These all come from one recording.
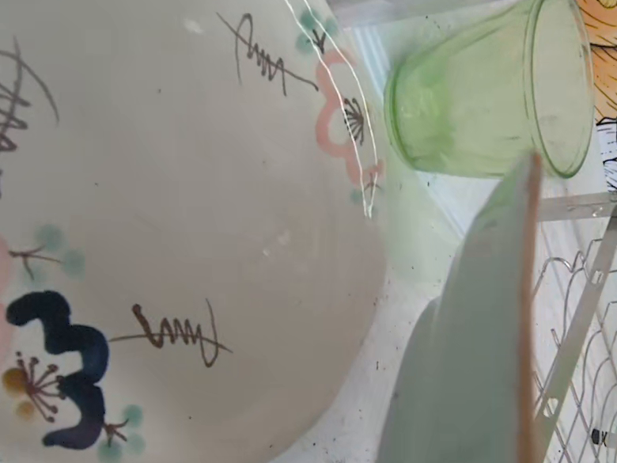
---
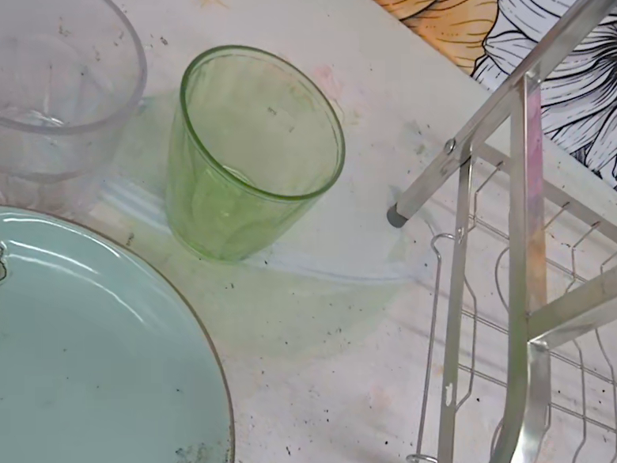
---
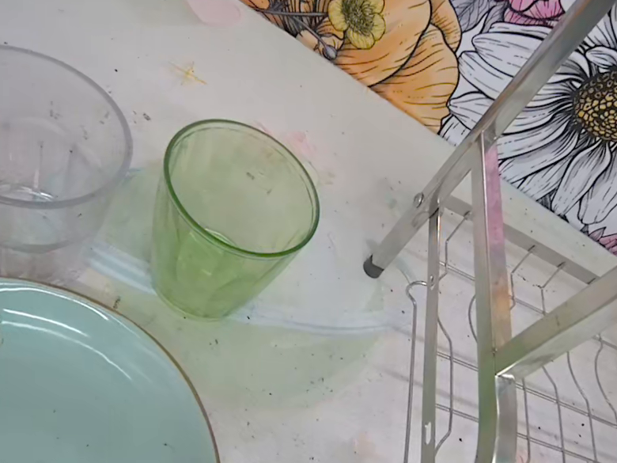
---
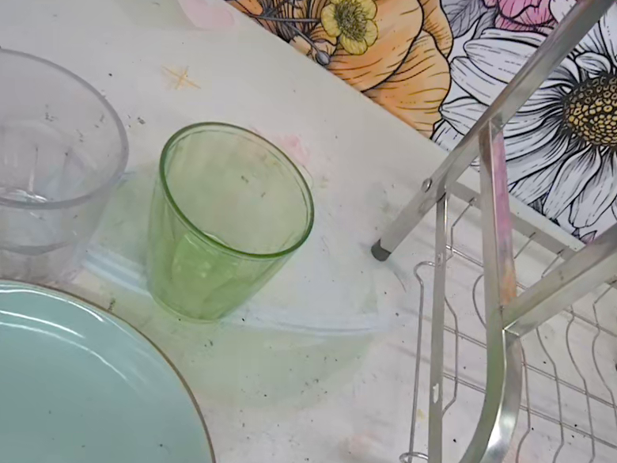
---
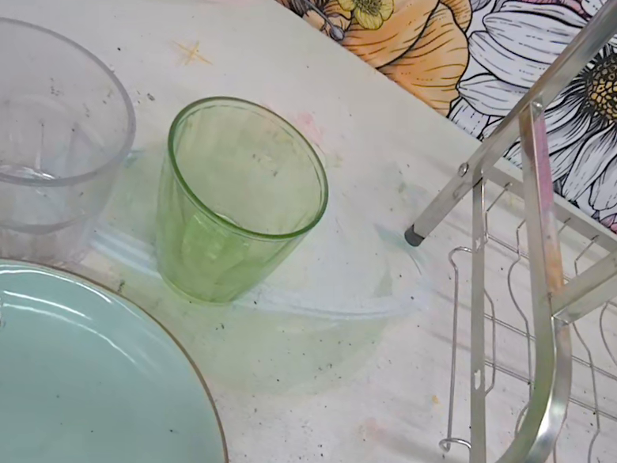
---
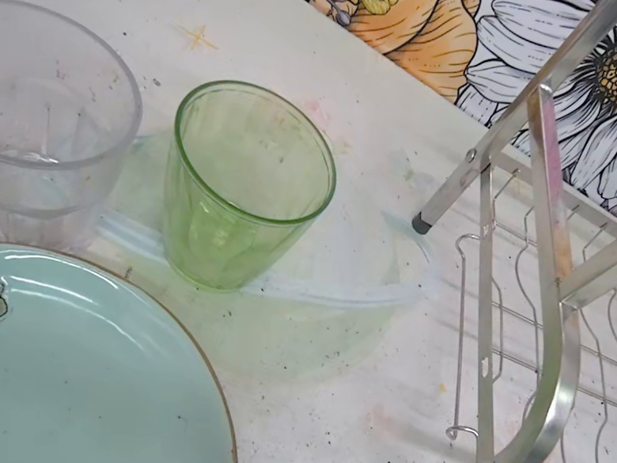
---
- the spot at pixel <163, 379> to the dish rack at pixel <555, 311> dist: 0.194 meters.
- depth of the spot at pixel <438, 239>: 0.446 meters.
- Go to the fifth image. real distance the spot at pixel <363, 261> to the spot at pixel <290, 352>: 0.101 meters.
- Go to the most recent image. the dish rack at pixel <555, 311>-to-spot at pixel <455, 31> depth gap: 0.322 meters.
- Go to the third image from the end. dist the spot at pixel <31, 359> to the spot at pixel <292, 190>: 0.156 meters.
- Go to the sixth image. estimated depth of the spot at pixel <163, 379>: 0.277 meters.
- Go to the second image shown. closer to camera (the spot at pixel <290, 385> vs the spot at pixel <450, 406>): The spot at pixel <450, 406>.
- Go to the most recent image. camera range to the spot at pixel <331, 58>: 0.510 meters.
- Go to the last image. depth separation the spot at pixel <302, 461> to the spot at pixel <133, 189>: 0.055 meters.
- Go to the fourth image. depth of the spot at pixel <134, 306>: 0.338 meters.
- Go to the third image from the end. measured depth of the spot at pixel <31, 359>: 0.282 meters.
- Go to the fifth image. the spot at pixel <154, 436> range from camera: 0.267 meters.
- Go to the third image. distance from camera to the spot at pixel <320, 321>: 0.380 meters.
